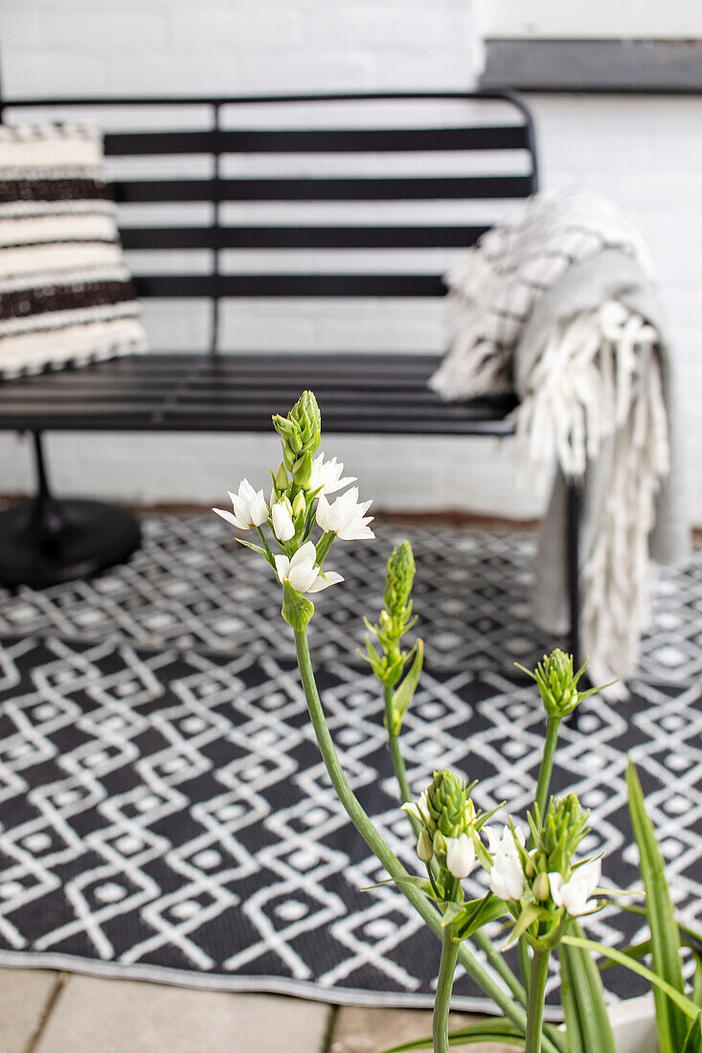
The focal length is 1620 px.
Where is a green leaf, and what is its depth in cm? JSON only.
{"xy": [407, 688], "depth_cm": 95.0}
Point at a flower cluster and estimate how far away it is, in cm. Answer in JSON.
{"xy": [301, 511], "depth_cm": 84.9}
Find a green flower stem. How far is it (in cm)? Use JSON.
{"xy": [417, 827], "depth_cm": 89.0}
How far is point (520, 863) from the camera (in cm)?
83.5
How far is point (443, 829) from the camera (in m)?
0.840
